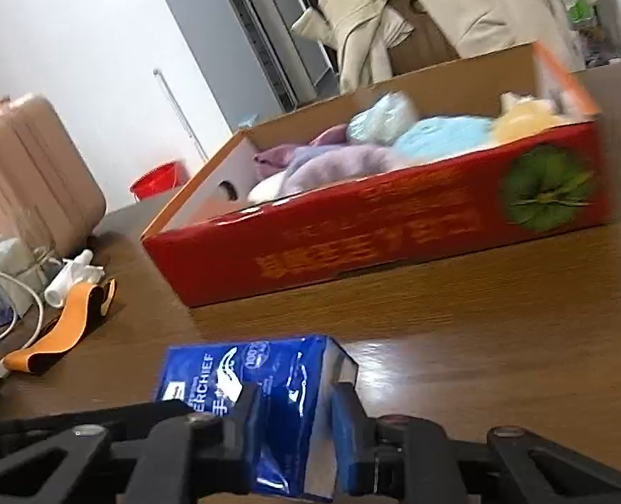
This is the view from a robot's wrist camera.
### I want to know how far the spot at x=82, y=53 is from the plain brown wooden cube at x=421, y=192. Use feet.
This image doesn't seem to have a plain brown wooden cube in it.

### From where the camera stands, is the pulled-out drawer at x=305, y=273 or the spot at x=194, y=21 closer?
No pulled-out drawer in view, so I can't say.

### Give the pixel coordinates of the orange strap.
x=63, y=335

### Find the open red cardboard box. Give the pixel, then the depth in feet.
x=401, y=236, 1.0 ft

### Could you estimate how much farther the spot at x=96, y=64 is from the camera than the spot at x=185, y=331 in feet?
It's 7.8 ft deeper.

